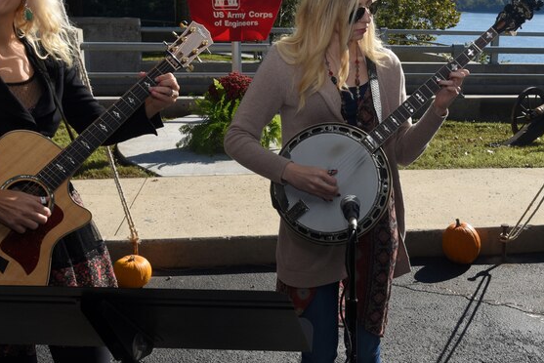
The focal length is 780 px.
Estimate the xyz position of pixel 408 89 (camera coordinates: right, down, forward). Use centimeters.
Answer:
(237, -160, 1346)

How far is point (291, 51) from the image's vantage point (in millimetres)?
3035

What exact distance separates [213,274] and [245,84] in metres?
3.56

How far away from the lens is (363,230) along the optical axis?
289cm

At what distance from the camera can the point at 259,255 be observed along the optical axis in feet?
19.7

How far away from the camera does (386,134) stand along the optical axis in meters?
2.99

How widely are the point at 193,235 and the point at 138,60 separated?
28.7ft

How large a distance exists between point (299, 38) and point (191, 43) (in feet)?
1.33

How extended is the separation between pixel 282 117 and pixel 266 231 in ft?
9.68

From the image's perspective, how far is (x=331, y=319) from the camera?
3105 millimetres

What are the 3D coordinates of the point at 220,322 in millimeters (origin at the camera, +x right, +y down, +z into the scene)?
(-126, 346, 1920)

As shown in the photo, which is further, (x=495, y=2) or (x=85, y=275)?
(x=495, y=2)

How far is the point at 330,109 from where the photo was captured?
9.98 feet

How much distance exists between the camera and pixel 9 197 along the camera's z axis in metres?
2.68

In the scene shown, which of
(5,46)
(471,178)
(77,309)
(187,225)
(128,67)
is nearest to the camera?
(77,309)

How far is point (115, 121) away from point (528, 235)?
416cm

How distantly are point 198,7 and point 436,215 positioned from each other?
555 centimetres

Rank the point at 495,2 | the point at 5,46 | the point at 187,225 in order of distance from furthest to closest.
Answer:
the point at 495,2, the point at 187,225, the point at 5,46

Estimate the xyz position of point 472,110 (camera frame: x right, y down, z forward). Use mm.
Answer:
(3255, -1161, 12512)

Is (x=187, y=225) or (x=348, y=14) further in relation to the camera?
(x=187, y=225)

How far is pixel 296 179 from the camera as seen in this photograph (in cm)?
292

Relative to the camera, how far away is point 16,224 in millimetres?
2688

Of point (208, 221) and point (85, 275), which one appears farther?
point (208, 221)
